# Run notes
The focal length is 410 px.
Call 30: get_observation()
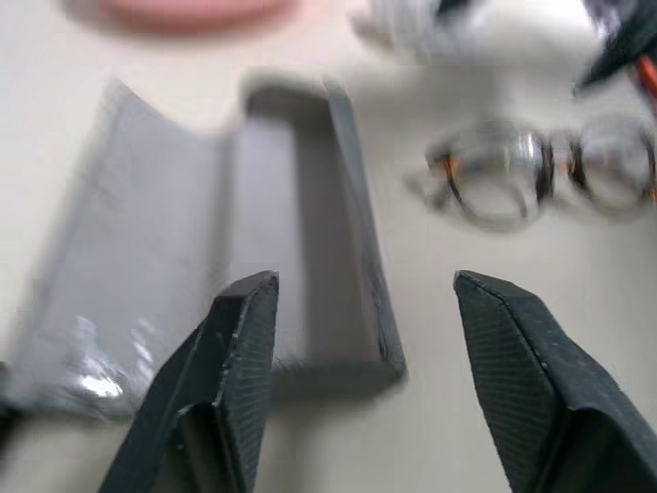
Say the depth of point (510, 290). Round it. 0.08 metres
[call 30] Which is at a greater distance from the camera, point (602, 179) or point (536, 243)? point (602, 179)
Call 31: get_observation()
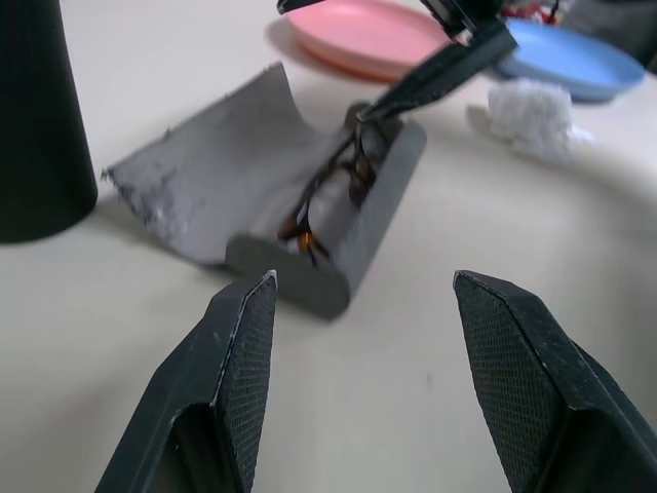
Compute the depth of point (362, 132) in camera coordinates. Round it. 0.25 metres
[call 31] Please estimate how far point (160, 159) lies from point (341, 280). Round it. 0.11 metres
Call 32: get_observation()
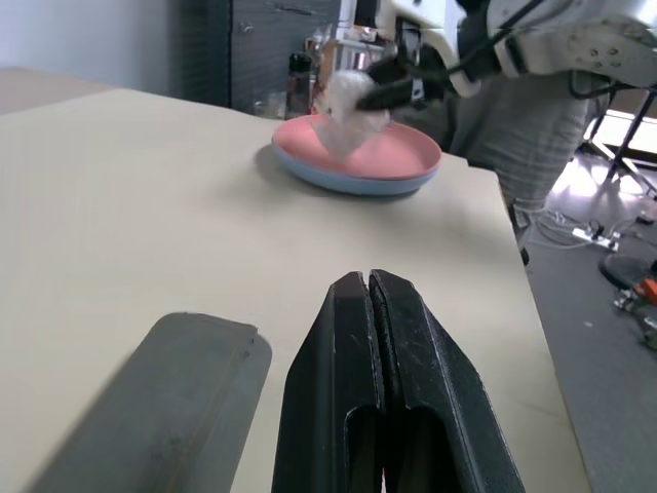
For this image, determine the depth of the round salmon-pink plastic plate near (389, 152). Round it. 0.51 metres
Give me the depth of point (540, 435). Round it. 0.21 metres
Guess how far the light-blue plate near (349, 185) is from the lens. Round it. 0.39 metres
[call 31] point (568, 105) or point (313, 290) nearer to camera point (313, 290)
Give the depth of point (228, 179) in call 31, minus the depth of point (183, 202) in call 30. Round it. 0.04 metres
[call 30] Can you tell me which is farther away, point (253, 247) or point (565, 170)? point (565, 170)
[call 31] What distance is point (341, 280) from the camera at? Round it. 0.16 metres
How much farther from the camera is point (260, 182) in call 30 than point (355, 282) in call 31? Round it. 0.03 metres
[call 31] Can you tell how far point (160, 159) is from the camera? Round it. 0.20 metres
